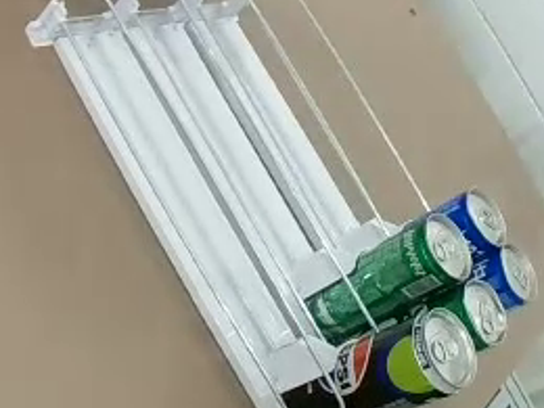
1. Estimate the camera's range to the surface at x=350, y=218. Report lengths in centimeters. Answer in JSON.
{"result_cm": 68.6}
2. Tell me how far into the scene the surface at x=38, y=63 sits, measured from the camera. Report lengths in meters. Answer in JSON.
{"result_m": 0.530}
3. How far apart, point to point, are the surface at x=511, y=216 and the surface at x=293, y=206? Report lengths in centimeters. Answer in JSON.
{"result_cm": 42.4}
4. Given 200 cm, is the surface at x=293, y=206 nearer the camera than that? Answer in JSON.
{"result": true}
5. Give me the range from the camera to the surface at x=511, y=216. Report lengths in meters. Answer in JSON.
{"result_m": 0.951}
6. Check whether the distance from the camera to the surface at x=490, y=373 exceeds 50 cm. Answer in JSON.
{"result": true}
